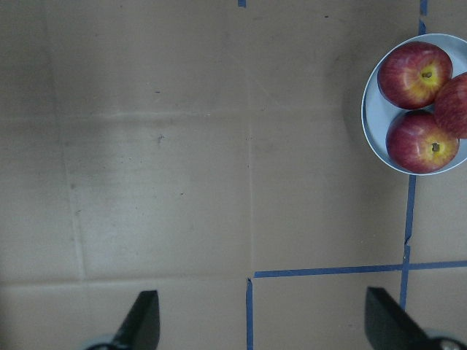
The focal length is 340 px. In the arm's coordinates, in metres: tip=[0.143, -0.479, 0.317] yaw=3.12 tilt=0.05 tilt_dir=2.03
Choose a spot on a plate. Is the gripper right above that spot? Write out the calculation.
Plate: at (378, 111)
Spot straight below the gripper: (239, 185)
Offset right in the image ≈ 0.189 m
Offset up in the image ≈ 0.100 m
Image right, in the arm's axes = (cos(yaw), sin(yaw)) = (cos(3.12), sin(3.12)) = (-1.000, 0.022)
Image up, in the arm's axes = (-sin(yaw), cos(yaw)) = (-0.022, -1.000)
Move = offset right × image right + offset up × image up = 0.189 × (-1.000, 0.022) + 0.100 × (-0.022, -1.000) = (-0.191, -0.096) m
New position = tip + move = (0.143, -0.479) + (-0.191, -0.096) = (-0.048, -0.575) m
Length of the move = √((-0.191)² + (-0.096)²) = 0.214 m
Lined up (within 0.02 m)? 0.214 ≥ 0.02, so no
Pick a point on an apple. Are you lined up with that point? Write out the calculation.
Apple: at (416, 69)
Spot straight below the gripper: (239, 185)
Offset right in the image ≈ 0.201 m
Offset up in the image ≈ 0.143 m
Image right, in the arm's axes = (cos(yaw), sin(yaw)) = (cos(3.12), sin(3.12)) = (-1.000, 0.022)
Image up, in the arm's axes = (-sin(yaw), cos(yaw)) = (-0.022, -1.000)
Move = offset right × image right + offset up × image up = 0.201 × (-1.000, 0.022) + 0.143 × (-0.022, -1.000) = (-0.204, -0.139) m
New position = tip + move = (0.143, -0.479) + (-0.204, -0.139) = (-0.061, -0.618) m
Length of the move = √((-0.204)² + (-0.139)²) = 0.247 m
Lined up (within 0.02 m)? 0.247 ≥ 0.02, so no
